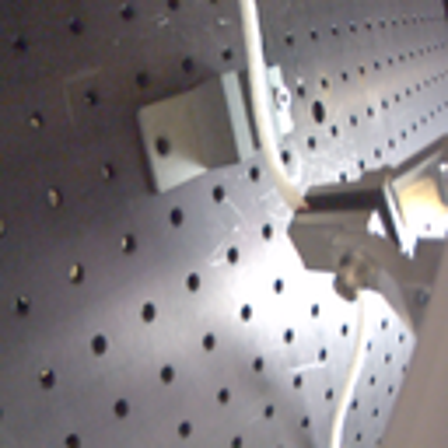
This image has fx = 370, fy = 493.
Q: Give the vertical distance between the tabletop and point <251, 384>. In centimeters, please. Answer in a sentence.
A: It's 0.0 cm up.
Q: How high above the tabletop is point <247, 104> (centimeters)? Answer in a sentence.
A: Its height is 2.0 cm.
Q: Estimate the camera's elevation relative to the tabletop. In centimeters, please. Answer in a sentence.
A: It's 14.9 cm up.
